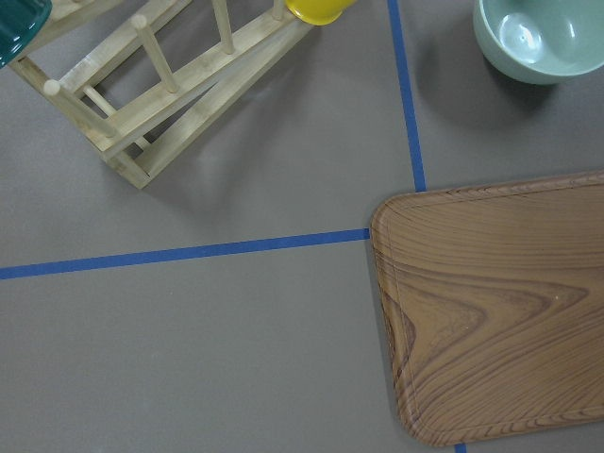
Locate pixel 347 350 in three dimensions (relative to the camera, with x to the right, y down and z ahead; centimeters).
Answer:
(3.9, 10.5, 38.0)

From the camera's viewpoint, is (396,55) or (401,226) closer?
(401,226)

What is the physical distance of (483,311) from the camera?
37.8cm

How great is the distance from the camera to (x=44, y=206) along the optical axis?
0.391 meters

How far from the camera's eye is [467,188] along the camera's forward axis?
395 millimetres

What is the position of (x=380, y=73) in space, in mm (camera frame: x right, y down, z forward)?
(75, -150, 423)

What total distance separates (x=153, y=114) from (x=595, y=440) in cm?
44.8

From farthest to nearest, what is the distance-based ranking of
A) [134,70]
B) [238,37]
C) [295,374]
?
[134,70] > [295,374] > [238,37]

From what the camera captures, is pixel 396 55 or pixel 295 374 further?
pixel 396 55

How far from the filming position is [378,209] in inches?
15.44

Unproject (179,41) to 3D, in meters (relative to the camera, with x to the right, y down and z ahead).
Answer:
(-0.117, -0.179, 0.419)

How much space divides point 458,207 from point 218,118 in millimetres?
233

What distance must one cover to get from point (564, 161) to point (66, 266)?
0.464 meters

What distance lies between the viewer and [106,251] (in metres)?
0.386

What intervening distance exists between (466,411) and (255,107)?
0.326 metres

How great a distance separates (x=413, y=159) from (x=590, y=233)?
0.170 m

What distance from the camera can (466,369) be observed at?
0.371 meters

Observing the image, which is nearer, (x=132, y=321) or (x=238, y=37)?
(x=238, y=37)

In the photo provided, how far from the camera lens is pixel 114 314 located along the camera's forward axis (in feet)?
1.241

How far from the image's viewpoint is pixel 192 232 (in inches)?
15.43

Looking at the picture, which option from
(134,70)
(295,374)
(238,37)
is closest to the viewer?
(238,37)

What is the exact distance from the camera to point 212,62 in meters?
0.338

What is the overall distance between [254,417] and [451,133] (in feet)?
1.022
